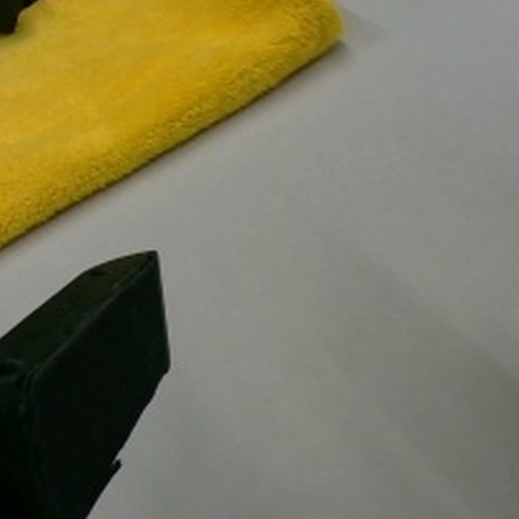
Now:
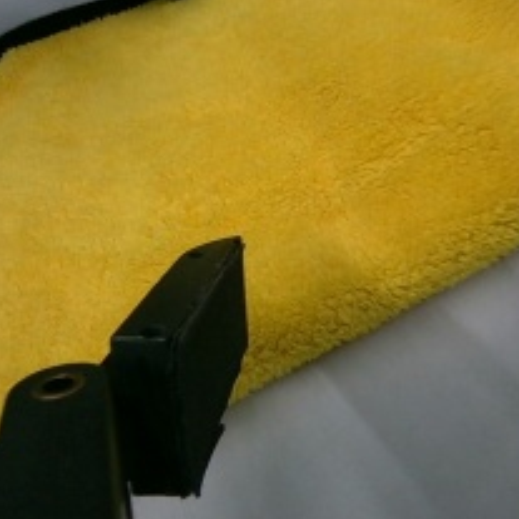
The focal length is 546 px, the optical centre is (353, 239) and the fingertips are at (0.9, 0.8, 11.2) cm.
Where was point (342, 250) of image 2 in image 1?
[92, 145]
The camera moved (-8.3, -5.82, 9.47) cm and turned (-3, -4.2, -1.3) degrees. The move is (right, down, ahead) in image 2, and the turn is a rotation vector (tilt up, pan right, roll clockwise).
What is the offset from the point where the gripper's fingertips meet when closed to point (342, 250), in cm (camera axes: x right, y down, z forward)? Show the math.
In image 1: (92, 145)
Lens distortion: small
Corrected for the turn = (92, 145) rotated by (3, 4.2, 1.3) degrees = (140, 113)
Disparity in x = 140 - 342 = -202 px
Pixels from centre = 140 - 353 = -213 px
Depth = (focal length * move right - pixels from centre * move ahead) / disparity = (546 * (-8.3) - (-213) * 9.47) / (-202) = (-4531.8 - (-2017.11)) / (-202) = -2514.69 / (-202) = 12.4 cm
Right of the camera = (x - centre x) * depth / focal length = (342 - 353) * 12.4 / 546 = -0.2 cm
Down from the camera = (y - centre y) * depth / focal length = (250 - 239) * 12.4 / 546 = 0.2 cm
From the fingertips = (right, down, depth) - fingertips = (-0.2, 0.2, 12.4) - (0.9, 0.8, 11.2) = (-1.1, -0.6, 1.2) cm
Would the fingertips close on that exact spot? maybe
